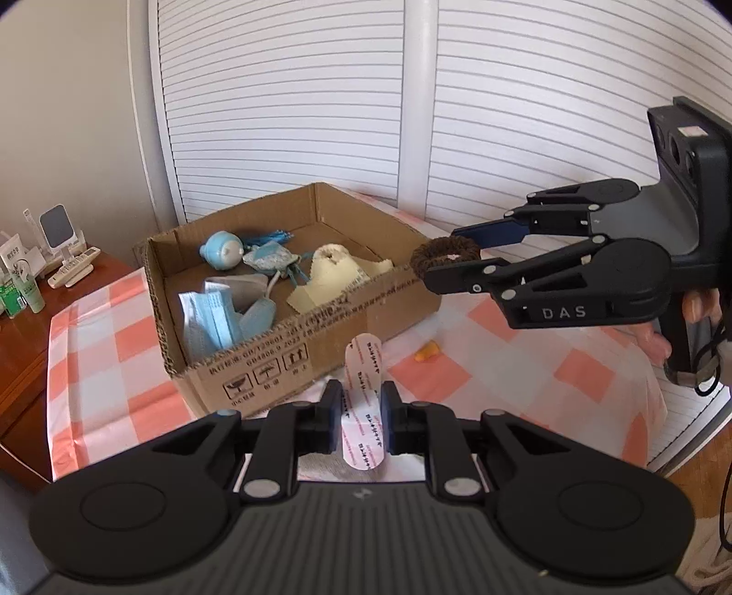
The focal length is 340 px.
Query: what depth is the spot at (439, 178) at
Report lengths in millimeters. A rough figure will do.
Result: ~508 millimetres
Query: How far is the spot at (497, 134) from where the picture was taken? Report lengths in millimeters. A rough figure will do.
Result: ~421 millimetres
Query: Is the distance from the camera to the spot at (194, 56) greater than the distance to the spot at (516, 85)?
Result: yes
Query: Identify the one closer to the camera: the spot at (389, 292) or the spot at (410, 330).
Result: the spot at (389, 292)
